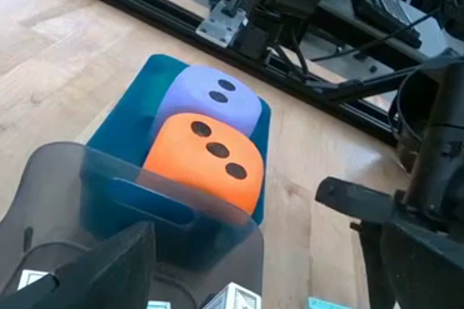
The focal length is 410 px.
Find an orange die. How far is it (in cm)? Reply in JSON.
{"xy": [204, 154], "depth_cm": 27.5}
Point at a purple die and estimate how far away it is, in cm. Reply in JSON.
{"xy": [206, 91], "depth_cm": 33.8}
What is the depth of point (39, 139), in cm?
33.7
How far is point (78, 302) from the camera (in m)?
0.065
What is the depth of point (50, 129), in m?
0.351
